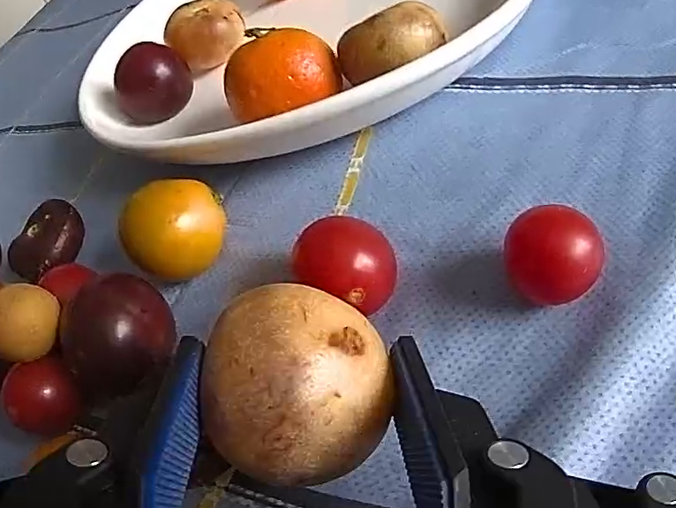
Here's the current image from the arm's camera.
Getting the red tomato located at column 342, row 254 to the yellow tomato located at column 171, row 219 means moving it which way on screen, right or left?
Left.
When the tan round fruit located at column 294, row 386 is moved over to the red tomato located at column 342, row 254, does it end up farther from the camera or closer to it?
Farther.
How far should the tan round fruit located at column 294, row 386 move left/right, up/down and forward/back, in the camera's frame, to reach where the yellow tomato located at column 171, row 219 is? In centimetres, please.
Left: 4.2 cm; up: 3.1 cm; forward: 8.0 cm.
